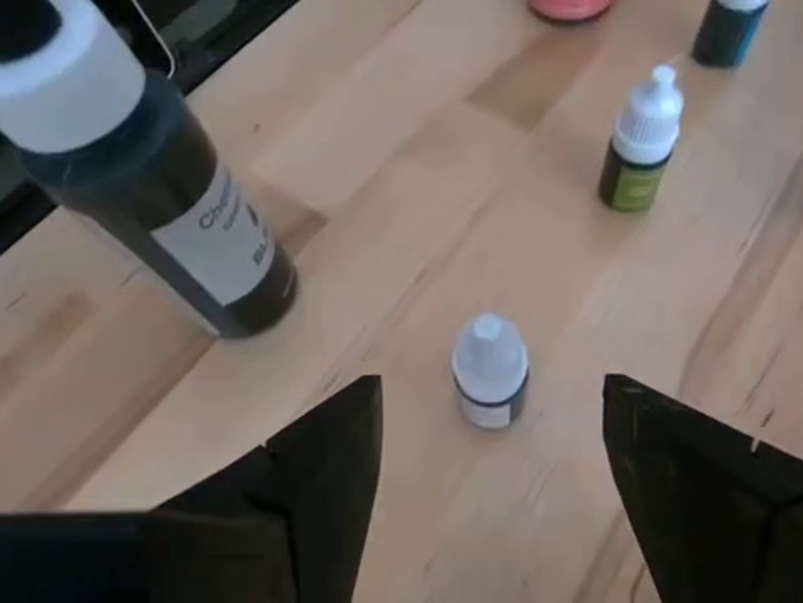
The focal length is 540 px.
### Distance from the jaw tips to the small white-capped bottle along the approach axis?
1.0 centimeters

